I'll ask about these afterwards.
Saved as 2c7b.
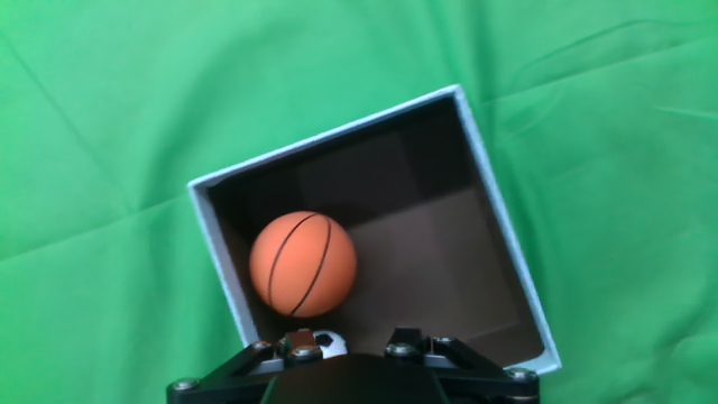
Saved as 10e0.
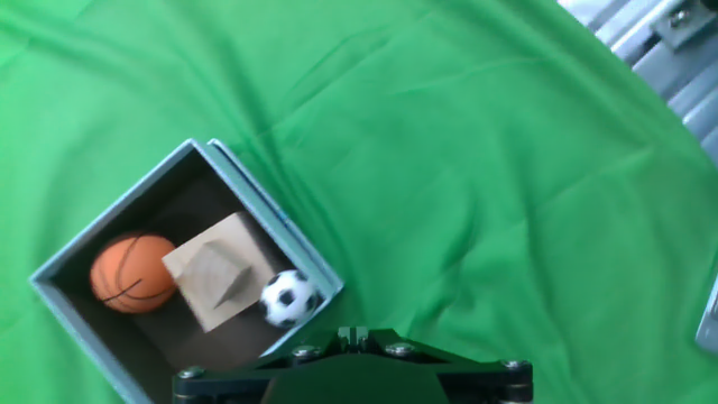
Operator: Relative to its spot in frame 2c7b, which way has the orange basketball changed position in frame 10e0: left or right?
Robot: left
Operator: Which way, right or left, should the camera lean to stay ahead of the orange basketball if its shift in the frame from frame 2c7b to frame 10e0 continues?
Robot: left
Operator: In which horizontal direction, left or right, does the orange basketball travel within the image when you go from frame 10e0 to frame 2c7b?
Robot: right
